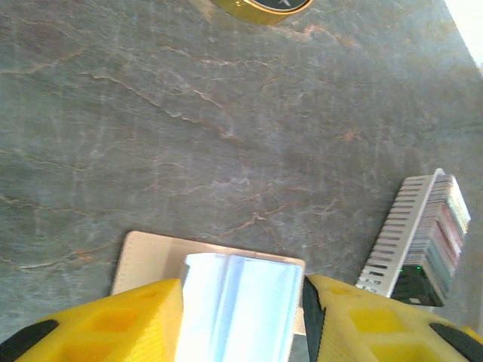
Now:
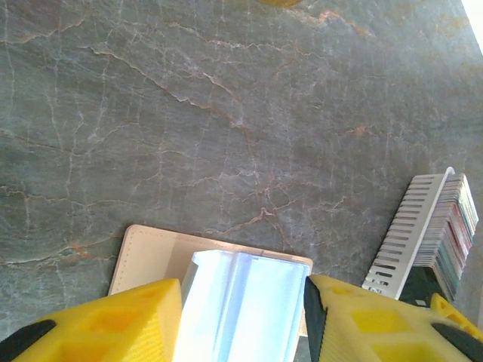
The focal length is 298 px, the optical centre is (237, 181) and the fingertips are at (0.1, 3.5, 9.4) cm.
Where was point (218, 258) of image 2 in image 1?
[212, 260]
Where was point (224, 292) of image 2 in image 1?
[218, 293]
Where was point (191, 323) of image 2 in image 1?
[188, 321]
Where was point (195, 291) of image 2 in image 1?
[189, 292]
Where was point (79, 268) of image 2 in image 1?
[84, 271]
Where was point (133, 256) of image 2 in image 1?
[132, 259]
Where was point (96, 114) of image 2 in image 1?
[97, 132]
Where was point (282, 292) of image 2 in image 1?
[275, 293]
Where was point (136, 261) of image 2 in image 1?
[136, 264]
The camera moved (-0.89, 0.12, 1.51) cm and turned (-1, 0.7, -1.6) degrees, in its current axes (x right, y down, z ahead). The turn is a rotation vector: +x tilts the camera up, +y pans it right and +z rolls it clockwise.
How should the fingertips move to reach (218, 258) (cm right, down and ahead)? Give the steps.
Match in image 1: (212, 260)
Lens distortion: small
Corrected for the turn = (212, 260) rotated by (1, -0.7, 1.6) degrees = (206, 254)
Disparity in x = 206 - 218 = -12 px
Pixels from centre = 206 - 237 = -31 px
Depth = (focal length × move right - pixels from centre × move ahead) / disparity = (298 × (-0.89) - (-31) × 1.51) / (-12) = (-265.22 - (-46.81)) / (-12) = -218.41 / (-12) = 18.2 cm
Right of the camera = (x - centre x) × depth / focal length = (218 - 237) × 18.2 / 298 = -1.2 cm
Down from the camera = (y - centre y) × depth / focal length = (258 - 181) × 18.2 / 298 = 4.7 cm
From the fingertips = (right, down, depth) - fingertips = (-1.2, 4.7, 18.2) - (0.1, 3.5, 9.4) = (-1.3, 1.2, 8.8) cm
Between the fingers? no
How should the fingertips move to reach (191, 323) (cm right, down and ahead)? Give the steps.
Match in image 1: (188, 321)
Lens distortion: small
Corrected for the turn = (188, 321) rotated by (1, -0.7, 1.6) degrees = (181, 314)
Disparity in x = 181 - 191 = -10 px
Pixels from centre = 181 - 237 = -56 px
Depth = (focal length × move right - pixels from centre × move ahead) / disparity = (298 × (-0.89) - (-56) × 1.51) / (-10) = (-265.22 - (-84.56)) / (-10) = -180.66 / (-10) = 18.1 cm
Right of the camera = (x - centre x) × depth / focal length = (191 - 237) × 18.1 / 298 = -2.8 cm
Down from the camera = (y - centre y) × depth / focal length = (323 - 181) × 18.1 / 298 = 8.6 cm
From the fingertips = (right, down, depth) - fingertips = (-2.8, 8.6, 18.1) - (0.1, 3.5, 9.4) = (-2.9, 5.1, 8.7) cm
Between the fingers? no
